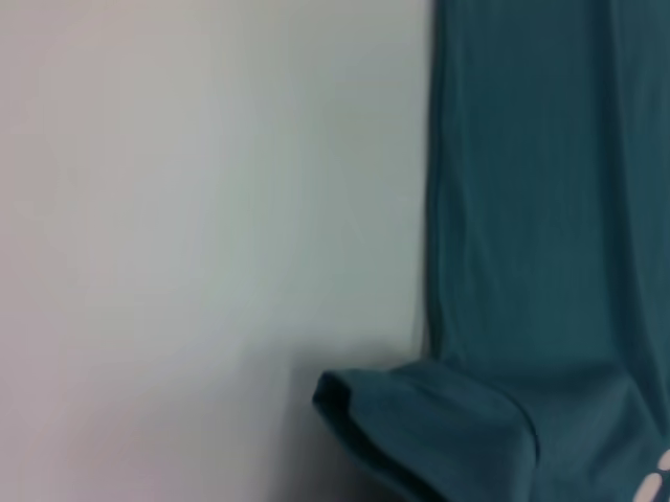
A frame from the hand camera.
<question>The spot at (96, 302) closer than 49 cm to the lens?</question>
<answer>yes</answer>
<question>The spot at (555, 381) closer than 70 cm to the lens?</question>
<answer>yes</answer>
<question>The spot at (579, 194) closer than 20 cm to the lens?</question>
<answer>no</answer>
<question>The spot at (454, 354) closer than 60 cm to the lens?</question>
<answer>yes</answer>
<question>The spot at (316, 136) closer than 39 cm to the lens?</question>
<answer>yes</answer>
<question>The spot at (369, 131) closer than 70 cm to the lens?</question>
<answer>yes</answer>
